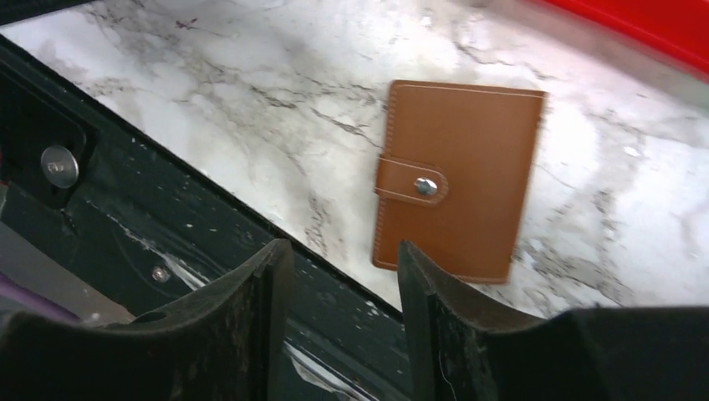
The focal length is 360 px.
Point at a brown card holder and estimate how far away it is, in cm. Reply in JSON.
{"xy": [456, 156], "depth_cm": 18.6}
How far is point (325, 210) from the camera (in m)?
0.227
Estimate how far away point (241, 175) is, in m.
0.233
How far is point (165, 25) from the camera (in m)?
0.219
